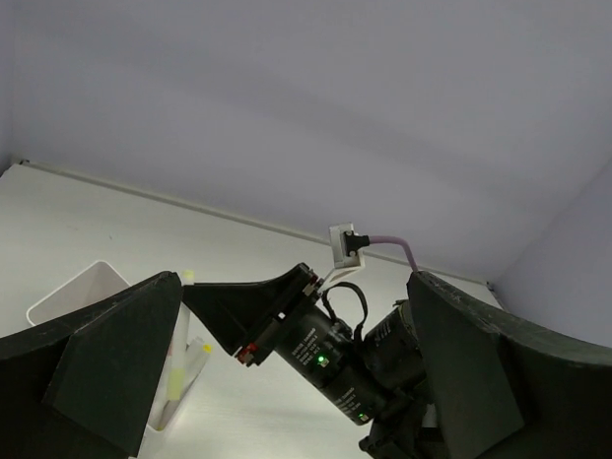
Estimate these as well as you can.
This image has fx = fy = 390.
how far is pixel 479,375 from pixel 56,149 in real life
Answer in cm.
About 78.9 centimeters.
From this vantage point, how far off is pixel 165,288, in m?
Roughly 0.135 meters from the viewpoint.
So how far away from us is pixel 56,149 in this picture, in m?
0.686 meters from the camera.
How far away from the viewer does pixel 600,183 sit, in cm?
87.2 centimeters from the camera.
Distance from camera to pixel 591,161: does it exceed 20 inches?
Yes
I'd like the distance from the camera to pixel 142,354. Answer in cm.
Somewhere near 11.6 centimeters.
